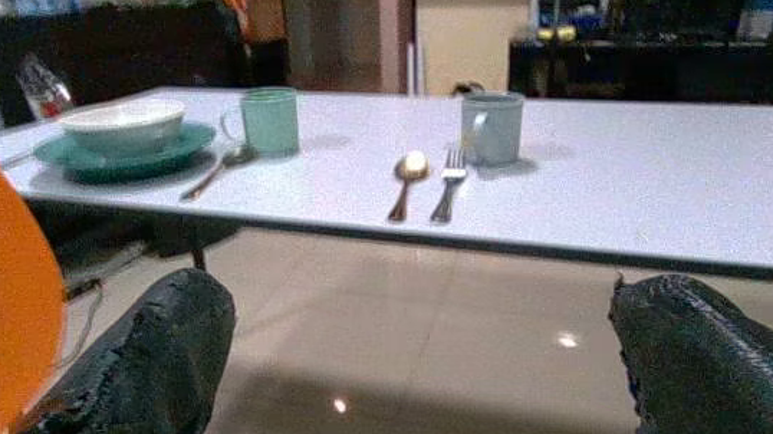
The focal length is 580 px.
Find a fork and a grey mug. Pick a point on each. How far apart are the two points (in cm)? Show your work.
Fork: pixel (449, 181), depth ~ 67.1 cm
Grey mug: pixel (494, 128), depth ~ 70.2 cm
Gap across the image ~ 9.0 cm
Depth gap = 70.2 - 67.1 = 3.1 cm
Straight-line distance = sqrt(gap across the image**2 + depth gap**2) = sqrt(9.0**2 + 3.1**2) = 9.5 cm
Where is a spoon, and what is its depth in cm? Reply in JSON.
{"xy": [411, 176], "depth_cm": 68.2}
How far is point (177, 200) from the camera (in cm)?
66.5
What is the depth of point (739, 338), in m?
0.073
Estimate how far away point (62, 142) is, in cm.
77.4
